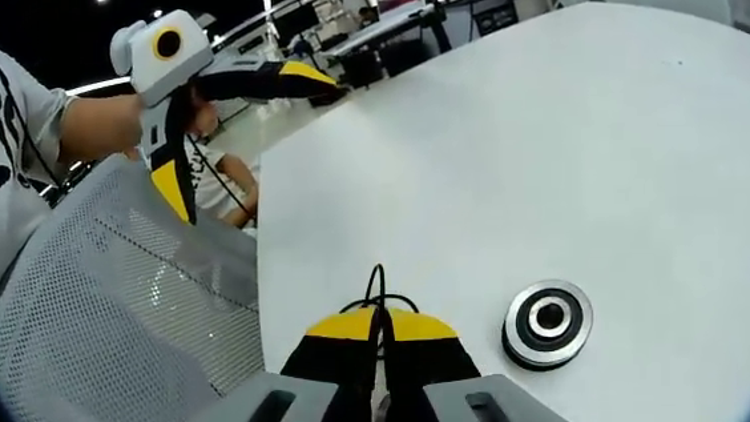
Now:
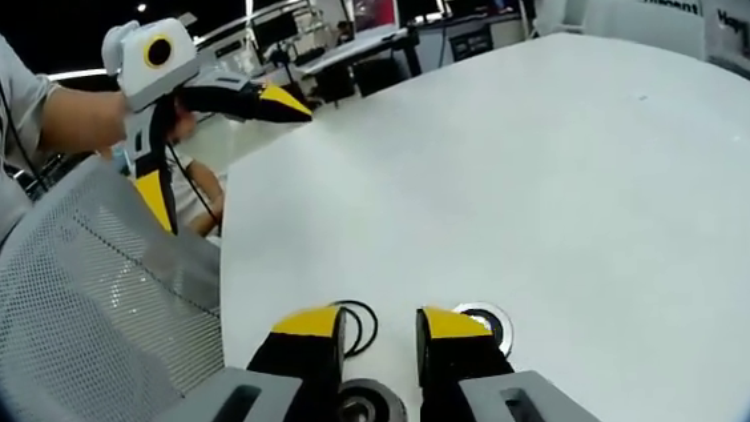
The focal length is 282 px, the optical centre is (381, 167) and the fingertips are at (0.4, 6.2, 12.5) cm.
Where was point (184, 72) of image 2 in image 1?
[197, 61]
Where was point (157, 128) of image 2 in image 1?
[174, 121]
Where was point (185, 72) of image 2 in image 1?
[198, 61]
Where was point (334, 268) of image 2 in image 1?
[374, 251]
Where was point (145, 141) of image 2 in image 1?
[161, 135]
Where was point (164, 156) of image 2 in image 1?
[182, 148]
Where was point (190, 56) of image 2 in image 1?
[202, 46]
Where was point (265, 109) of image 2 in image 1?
[286, 86]
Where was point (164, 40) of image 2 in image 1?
[172, 32]
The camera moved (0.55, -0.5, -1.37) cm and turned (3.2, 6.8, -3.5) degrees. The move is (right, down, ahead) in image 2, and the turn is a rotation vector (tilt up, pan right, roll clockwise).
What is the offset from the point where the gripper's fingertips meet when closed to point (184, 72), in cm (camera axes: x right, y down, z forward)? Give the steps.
Match in image 1: (197, 61)
Lens distortion: too large to triangulate
Estimated depth ≈ 20.0 cm
Right of the camera ≈ -17.9 cm
Down from the camera ≈ -8.6 cm
Offset = (right, down, depth) - fingertips = (-17.9, -8.6, 20.0) - (0.4, 6.2, 12.5) = (-18.3, -14.8, 7.5) cm
Would the fingertips close on that exact spot? no
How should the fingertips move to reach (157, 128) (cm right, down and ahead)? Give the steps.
Match in image 1: (174, 121)
Lens distortion: too large to triangulate
Estimated depth ≈ 18.0 cm
Right of the camera ≈ -18.7 cm
Down from the camera ≈ -3.2 cm
Offset = (right, down, depth) - fingertips = (-18.7, -3.2, 18.0) - (0.4, 6.2, 12.5) = (-19.1, -9.4, 5.5) cm
Would the fingertips close on that exact spot? no
